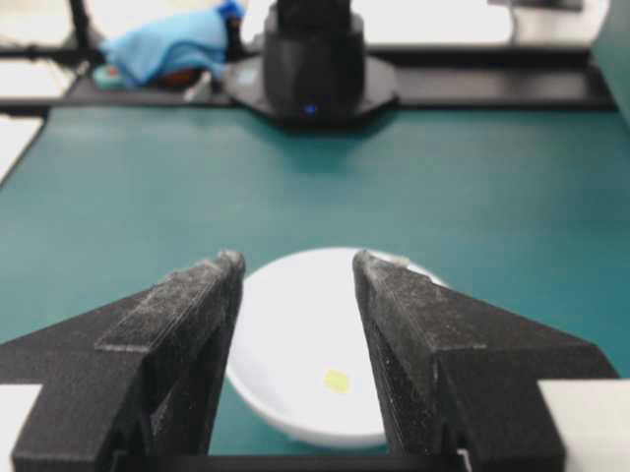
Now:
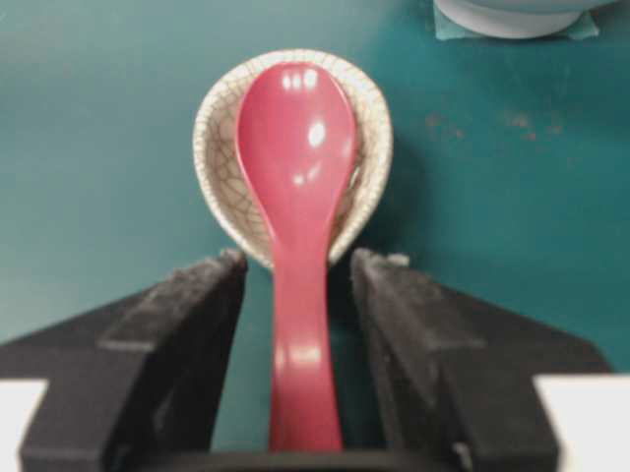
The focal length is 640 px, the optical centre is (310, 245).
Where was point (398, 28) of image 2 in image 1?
[270, 436]
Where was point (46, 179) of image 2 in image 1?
out of view
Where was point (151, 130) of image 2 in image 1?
out of view
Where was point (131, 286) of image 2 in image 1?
out of view
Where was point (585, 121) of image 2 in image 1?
out of view
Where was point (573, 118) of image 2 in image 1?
out of view
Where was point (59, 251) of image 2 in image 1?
out of view
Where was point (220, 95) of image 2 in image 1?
out of view
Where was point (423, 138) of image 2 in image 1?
out of view
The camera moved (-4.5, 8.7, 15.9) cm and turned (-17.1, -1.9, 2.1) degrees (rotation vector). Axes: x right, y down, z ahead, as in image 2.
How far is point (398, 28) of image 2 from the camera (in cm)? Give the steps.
In image 1: (270, 436)
Lens distortion: small
With the camera's turn undone = (270, 436) rotated by (17.1, 1.9, -2.1) degrees = (296, 240)
Parallax in y = 240 - 28 = 212 px
Pixels from centre = 240 - 245 = -5 px
Depth = (focal length * move down - pixels from centre * move ahead) / parallax = (640 * 8.7 - (-5) * 15.9) / 212 = (5568 - (-79.5)) / 212 = 5647.5 / 212 = 26.6 cm
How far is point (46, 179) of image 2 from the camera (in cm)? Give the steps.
In image 1: out of view, so can't triangulate
Depth by eye: about 22.7 cm
